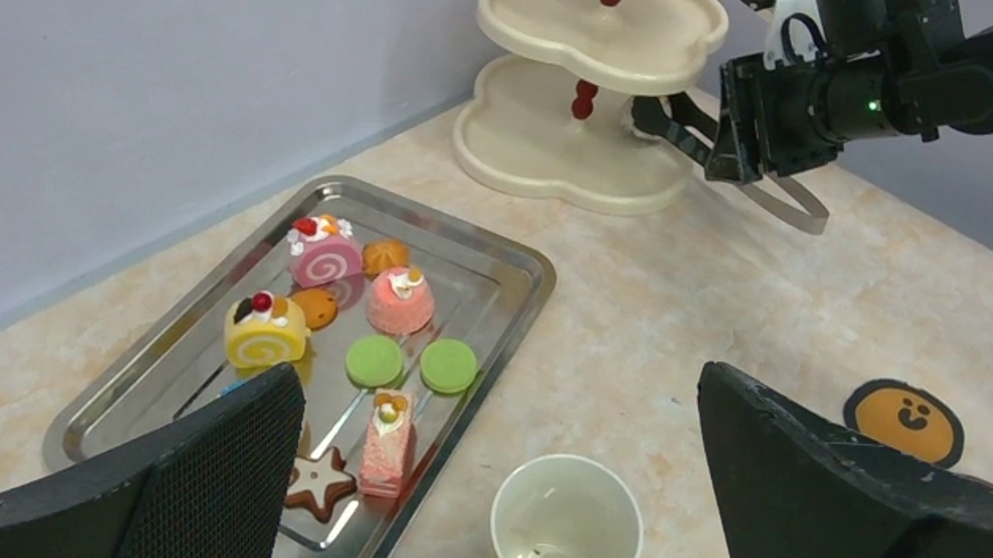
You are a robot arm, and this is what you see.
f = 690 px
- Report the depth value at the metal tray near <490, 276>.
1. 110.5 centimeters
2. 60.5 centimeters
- 2.
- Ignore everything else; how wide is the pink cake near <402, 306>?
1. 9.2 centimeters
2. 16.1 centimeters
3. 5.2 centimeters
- 3.
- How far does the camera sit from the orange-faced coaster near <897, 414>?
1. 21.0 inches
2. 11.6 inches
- 1.
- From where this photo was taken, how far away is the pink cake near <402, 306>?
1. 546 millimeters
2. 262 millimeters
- 1.
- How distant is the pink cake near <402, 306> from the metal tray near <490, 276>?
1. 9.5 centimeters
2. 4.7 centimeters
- 1.
